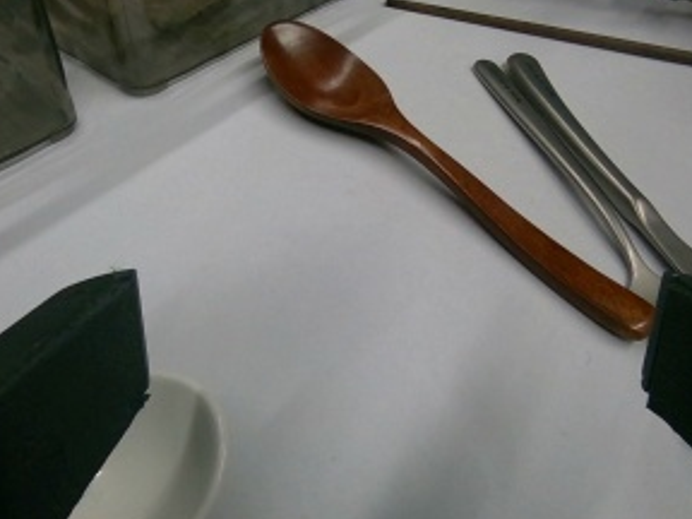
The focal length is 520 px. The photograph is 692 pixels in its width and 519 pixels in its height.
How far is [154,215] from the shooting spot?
0.17 m

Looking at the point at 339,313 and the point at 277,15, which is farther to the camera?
the point at 277,15

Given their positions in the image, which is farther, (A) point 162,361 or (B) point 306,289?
(B) point 306,289

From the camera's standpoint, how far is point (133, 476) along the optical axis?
117mm

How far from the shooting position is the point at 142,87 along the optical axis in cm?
20.3

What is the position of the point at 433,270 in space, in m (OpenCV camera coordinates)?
(0.028, 0.003, 0.167)

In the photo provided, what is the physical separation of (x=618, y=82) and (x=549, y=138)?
0.261ft

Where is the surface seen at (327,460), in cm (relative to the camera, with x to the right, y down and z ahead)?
(-0.4, 4.8, 12.6)

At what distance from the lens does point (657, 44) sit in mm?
295

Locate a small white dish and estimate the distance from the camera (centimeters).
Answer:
(154, 464), 12.0 centimeters

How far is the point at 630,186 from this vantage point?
0.650ft

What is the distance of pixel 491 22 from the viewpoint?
28.3cm

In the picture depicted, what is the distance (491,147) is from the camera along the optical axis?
212 millimetres

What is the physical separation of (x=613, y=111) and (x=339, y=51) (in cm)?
13.2

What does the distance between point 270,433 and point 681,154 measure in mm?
212

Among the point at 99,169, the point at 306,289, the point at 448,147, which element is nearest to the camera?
the point at 306,289

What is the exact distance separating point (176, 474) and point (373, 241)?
0.09 meters

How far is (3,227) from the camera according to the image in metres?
0.16

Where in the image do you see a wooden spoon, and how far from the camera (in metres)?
(440, 157), 0.186 metres
